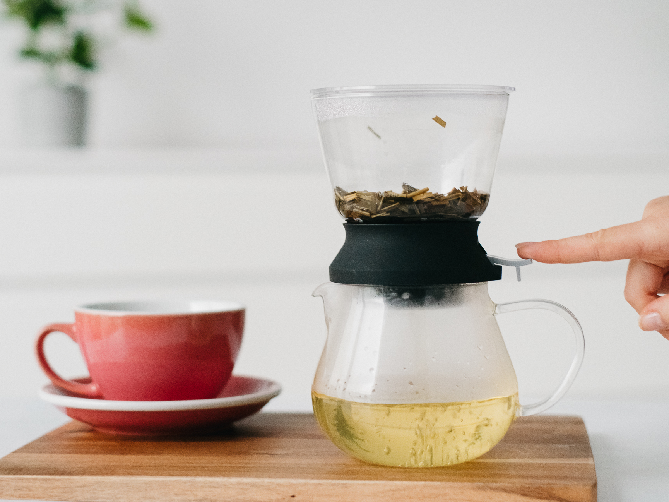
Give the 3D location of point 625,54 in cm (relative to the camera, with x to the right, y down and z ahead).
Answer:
(85, -58, 244)

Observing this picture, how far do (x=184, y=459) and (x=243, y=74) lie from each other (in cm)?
186

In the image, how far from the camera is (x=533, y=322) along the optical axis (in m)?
2.02

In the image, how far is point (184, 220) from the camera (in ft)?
6.39

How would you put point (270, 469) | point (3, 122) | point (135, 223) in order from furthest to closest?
point (3, 122), point (135, 223), point (270, 469)

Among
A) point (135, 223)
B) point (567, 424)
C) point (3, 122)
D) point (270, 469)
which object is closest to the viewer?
point (270, 469)

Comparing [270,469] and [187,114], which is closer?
[270,469]

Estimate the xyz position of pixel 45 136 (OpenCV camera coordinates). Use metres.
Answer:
(-0.72, -0.29, 2.03)

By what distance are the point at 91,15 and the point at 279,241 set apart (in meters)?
0.89

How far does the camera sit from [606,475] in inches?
25.5

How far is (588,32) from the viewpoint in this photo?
2.43 m

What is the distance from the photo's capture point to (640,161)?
200 cm

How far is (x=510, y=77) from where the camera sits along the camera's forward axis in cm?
241

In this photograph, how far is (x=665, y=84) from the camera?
2.46 m

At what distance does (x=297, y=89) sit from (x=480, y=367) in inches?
73.0

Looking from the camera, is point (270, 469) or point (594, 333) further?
point (594, 333)

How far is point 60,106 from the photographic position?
6.66 feet

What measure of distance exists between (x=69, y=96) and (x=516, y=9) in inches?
50.7

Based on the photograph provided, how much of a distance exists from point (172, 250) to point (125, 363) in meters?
1.26

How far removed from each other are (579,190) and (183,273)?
38.0 inches

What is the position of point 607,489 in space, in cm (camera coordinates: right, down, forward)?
(20, 17, 61)

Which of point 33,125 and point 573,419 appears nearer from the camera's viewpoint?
point 573,419

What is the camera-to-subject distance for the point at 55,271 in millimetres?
1923
